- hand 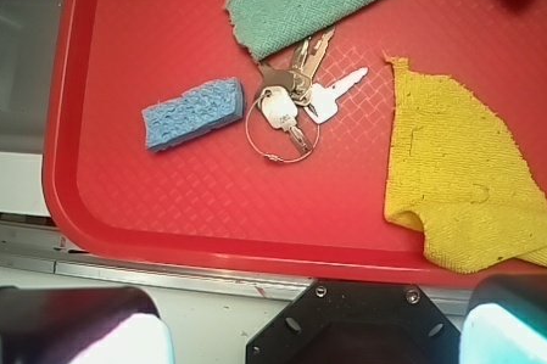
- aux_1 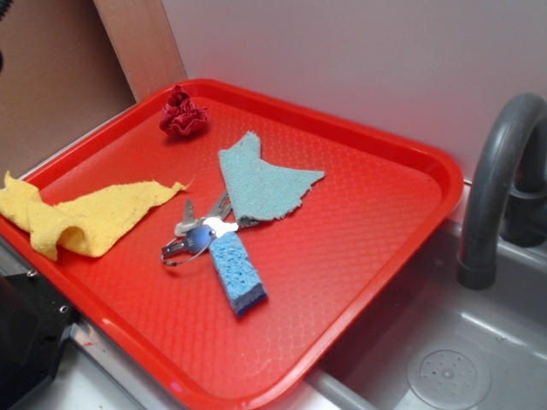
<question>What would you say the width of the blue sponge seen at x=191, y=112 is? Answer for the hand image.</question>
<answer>1.2 in</answer>
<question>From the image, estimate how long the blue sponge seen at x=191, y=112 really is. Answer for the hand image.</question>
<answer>2.9 in</answer>
